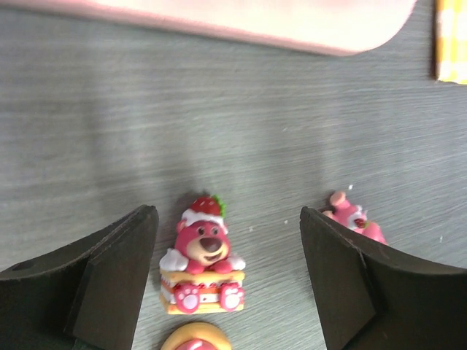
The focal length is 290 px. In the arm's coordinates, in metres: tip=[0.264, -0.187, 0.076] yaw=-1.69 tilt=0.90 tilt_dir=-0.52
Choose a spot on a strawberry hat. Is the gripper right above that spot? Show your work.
Strawberry hat: pixel (208, 208)
Going straight down, the gripper lands at: (195, 199)
Error right in the picture: about 0.007 m
Error up in the picture: about -0.005 m
Picture right, in the arm's axes = (cos(yaw), sin(yaw)) = (cos(-1.69), sin(-1.69)) = (-0.119, -0.993)
Picture up, in the arm's axes = (-sin(yaw), cos(yaw)) = (0.993, -0.119)
Move = error right * picture right + error up * picture up = 0.007 * (-0.119, -0.993) + (-0.005) * (0.993, -0.119) = (-0.006, -0.006) m
Target = tip + move = (0.264, -0.187) + (-0.006, -0.006) = (0.258, -0.193) m
Length of the move = sqrt((-0.006)^2 + (-0.006)^2) = 0.008 m
Lined up (within 0.02 m)? 0.008 < 0.02, so yes
